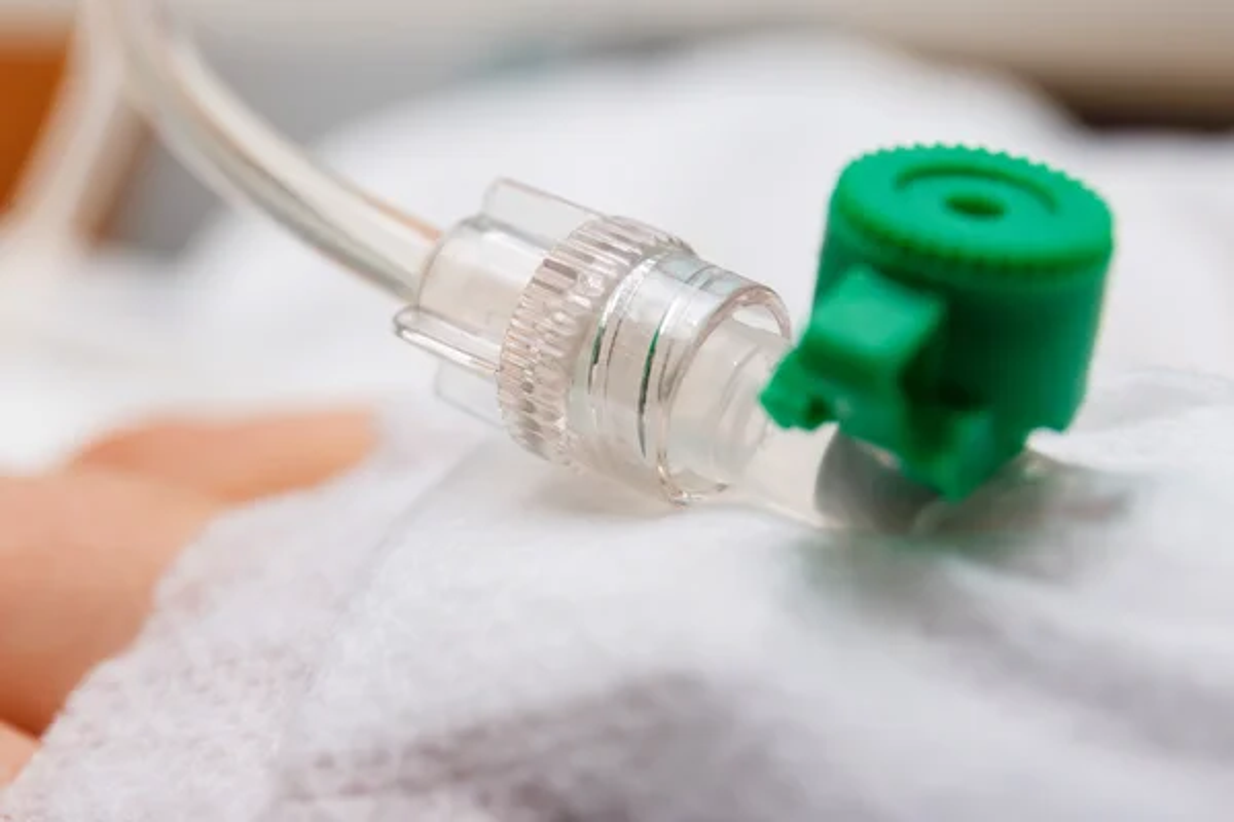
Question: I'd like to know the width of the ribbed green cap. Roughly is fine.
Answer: about 0.01 m

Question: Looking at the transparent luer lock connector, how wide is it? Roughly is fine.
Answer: about 0.01 m

